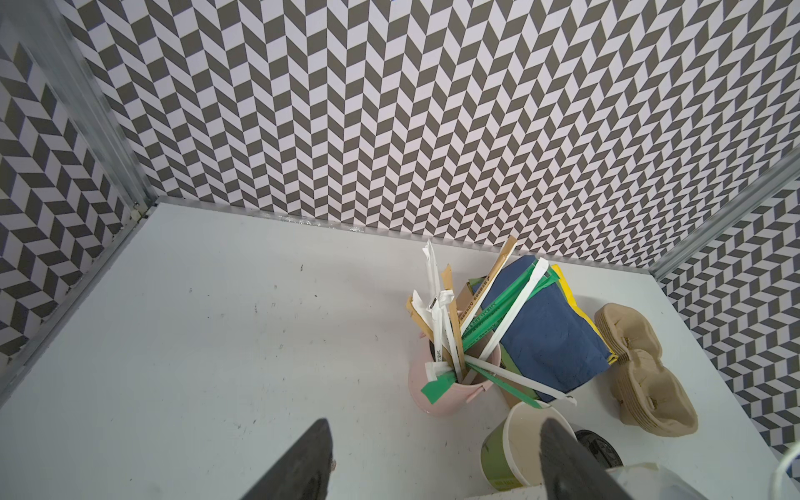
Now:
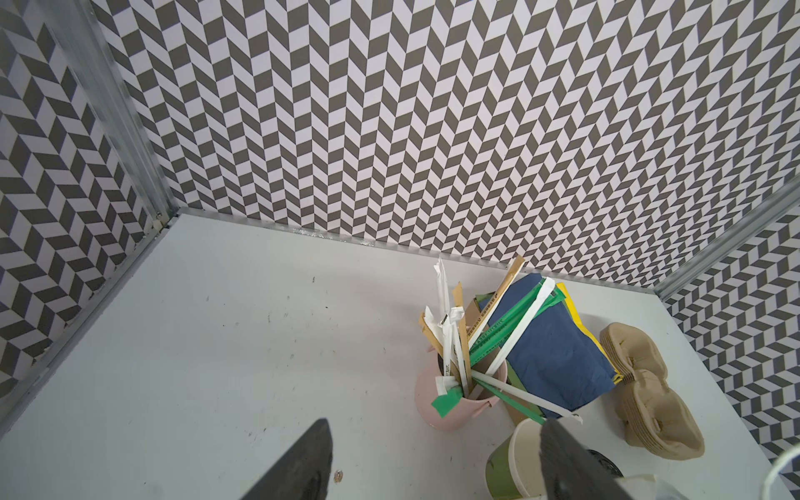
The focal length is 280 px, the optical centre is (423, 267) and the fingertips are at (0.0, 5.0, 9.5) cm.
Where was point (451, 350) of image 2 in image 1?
[442, 335]
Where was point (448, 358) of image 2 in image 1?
[439, 344]
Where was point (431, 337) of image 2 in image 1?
[421, 322]
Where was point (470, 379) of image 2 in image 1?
[463, 364]
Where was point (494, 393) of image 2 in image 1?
[487, 377]
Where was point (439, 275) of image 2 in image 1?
[428, 258]
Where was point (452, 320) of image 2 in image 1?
[441, 304]
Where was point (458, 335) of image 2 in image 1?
[448, 320]
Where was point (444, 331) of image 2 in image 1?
[433, 315]
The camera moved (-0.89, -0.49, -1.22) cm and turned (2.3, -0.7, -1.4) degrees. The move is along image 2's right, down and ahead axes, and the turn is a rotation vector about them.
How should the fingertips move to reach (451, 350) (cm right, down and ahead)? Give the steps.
Same point in image 1: (442, 335)
Lens distortion: small
Without the rotation = (442, 335) rotated by (-2.3, 0.7, 1.4) degrees = (444, 348)
Parallax in x = 444 − 451 = -7 px, too small to triangulate
Depth ≈ 29.6 cm
Right of the camera ≈ 2.9 cm
Down from the camera ≈ 8.2 cm
From the fingertips = (right, down, depth) − fingertips = (2.9, 8.2, 29.6) − (0.0, 5.0, 9.5) = (2.9, 3.2, 20.1) cm
Would the fingertips close on that exact spot? no
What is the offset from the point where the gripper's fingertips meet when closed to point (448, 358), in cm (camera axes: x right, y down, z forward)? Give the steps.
Same point in image 1: (439, 344)
Lens distortion: small
Without the rotation = (439, 344) rotated by (-2.3, 0.7, 1.4) degrees = (441, 357)
Parallax in x = 441 − 448 = -7 px, too small to triangulate
Depth ≈ 29.2 cm
Right of the camera ≈ 2.5 cm
Down from the camera ≈ 8.9 cm
From the fingertips = (right, down, depth) − fingertips = (2.5, 8.9, 29.2) − (0.0, 5.0, 9.5) = (2.5, 3.9, 19.7) cm
Would the fingertips close on that exact spot? no
